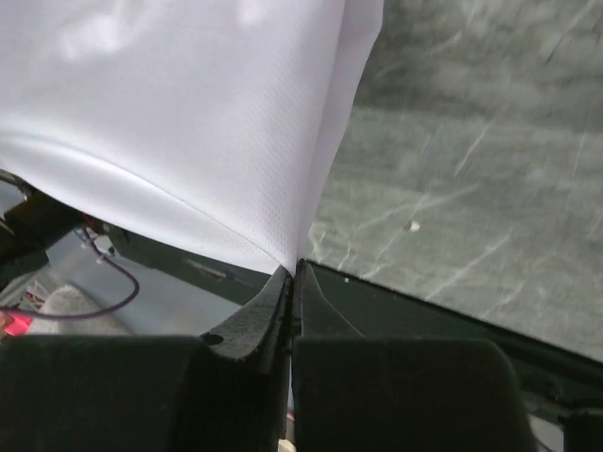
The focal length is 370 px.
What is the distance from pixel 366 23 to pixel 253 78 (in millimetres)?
58

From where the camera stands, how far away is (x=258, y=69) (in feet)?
0.516

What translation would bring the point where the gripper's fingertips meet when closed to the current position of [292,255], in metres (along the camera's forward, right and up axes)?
(-0.016, -0.001, 0.007)

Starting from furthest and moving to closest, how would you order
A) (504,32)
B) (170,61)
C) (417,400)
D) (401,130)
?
(401,130)
(170,61)
(504,32)
(417,400)

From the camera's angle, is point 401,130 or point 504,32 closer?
point 504,32

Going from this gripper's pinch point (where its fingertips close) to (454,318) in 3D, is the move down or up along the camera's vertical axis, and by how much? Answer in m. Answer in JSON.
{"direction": "down", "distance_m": 0.055}

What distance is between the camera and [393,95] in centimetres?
19.8

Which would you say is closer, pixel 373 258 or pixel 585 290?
pixel 585 290

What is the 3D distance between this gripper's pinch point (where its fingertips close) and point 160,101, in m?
0.111

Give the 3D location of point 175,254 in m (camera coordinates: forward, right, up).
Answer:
(0.434, -0.156, -0.036)

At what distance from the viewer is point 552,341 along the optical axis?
25.8 centimetres

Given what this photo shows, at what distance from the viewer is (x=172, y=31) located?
0.180m

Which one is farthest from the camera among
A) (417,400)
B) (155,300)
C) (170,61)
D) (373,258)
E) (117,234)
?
(155,300)

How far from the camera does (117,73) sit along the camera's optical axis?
194mm

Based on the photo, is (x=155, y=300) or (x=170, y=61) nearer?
(x=170, y=61)

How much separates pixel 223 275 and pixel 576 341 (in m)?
0.320

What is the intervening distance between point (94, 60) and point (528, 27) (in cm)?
21.2

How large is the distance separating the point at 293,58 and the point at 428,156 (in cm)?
10.1

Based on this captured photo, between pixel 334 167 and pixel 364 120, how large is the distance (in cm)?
4.2

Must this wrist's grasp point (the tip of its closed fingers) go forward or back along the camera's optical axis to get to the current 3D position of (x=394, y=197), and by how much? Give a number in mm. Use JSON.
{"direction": "forward", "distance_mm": 92}

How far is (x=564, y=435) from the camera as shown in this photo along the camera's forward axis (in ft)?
0.871

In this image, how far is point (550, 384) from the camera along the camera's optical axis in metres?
0.277

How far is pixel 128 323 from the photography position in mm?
745

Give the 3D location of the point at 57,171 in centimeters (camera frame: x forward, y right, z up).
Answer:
(21.0, -14.4, 3.0)

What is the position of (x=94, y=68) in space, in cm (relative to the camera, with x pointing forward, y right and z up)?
(19.9, -11.6, 8.5)

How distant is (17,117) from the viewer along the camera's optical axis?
0.212 metres

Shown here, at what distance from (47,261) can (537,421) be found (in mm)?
556
